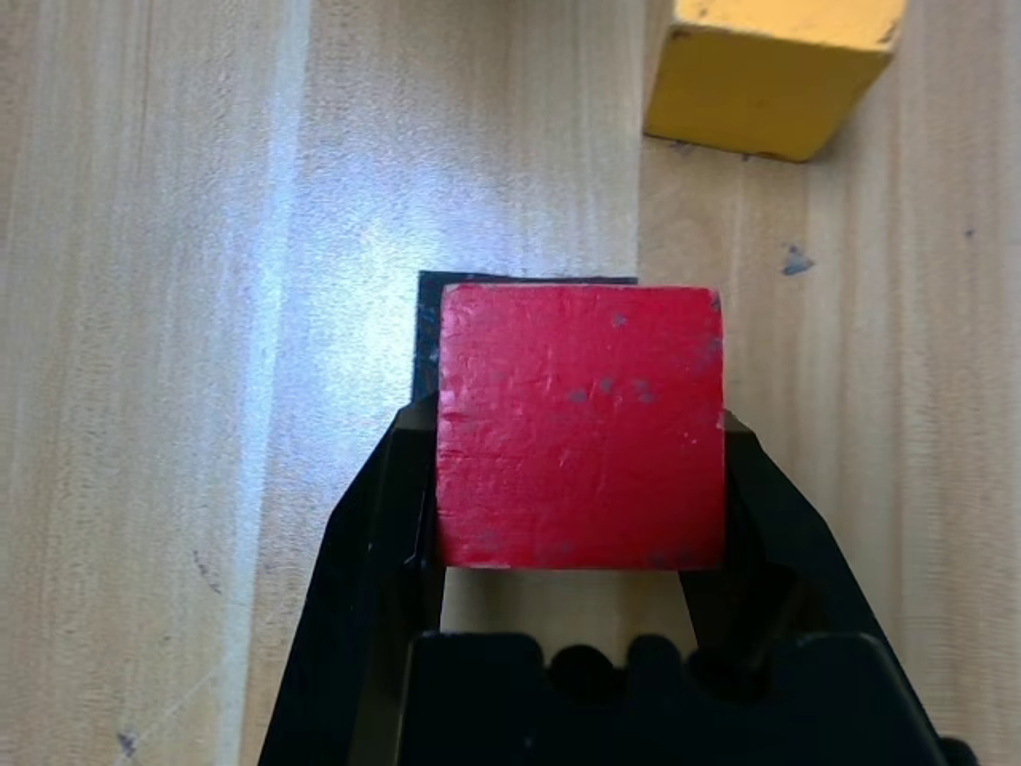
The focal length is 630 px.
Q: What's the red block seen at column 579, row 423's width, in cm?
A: I'd say 4.0 cm.
